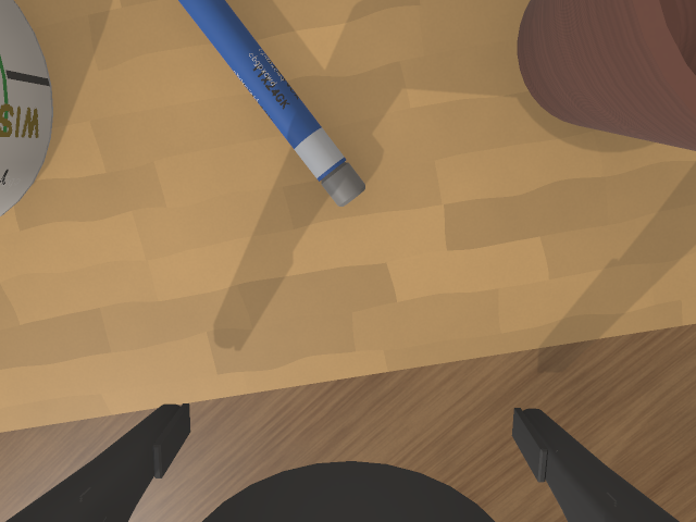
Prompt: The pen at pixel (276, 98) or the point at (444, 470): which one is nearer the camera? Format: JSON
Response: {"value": "pen at pixel (276, 98)"}

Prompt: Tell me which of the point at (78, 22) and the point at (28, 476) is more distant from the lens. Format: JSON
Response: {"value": "point at (28, 476)"}

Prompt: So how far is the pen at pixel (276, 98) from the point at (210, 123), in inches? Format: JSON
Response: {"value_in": 1.0}

